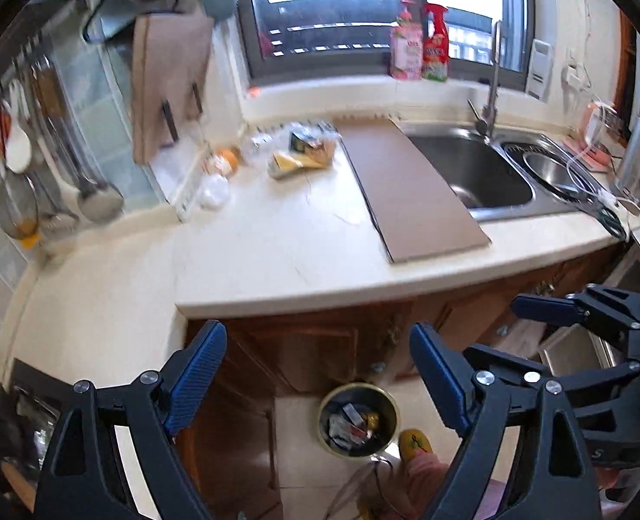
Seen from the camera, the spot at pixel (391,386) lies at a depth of 35 in.
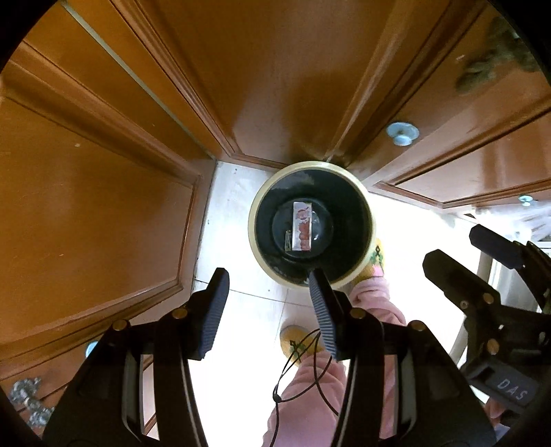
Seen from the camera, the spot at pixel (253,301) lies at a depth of 23 in.
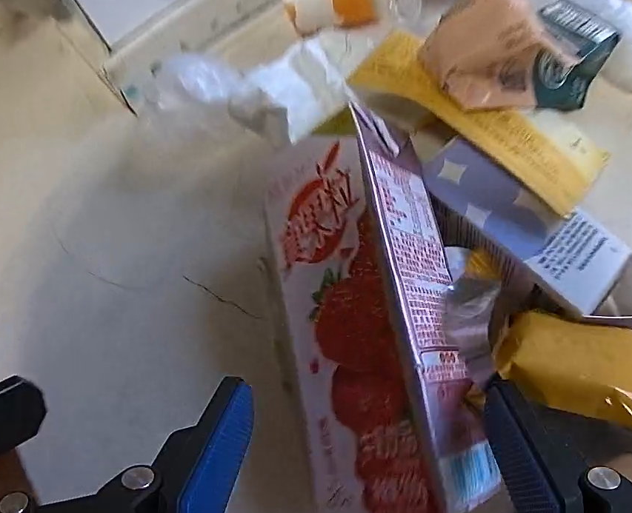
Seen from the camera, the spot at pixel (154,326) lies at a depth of 9 in.
